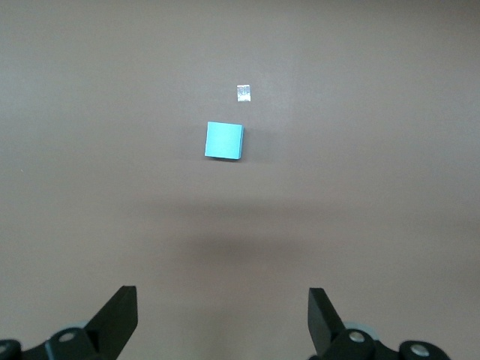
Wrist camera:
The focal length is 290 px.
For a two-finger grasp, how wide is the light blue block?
The light blue block: about 6.7 cm.
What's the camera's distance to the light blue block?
It's 53.7 cm away.
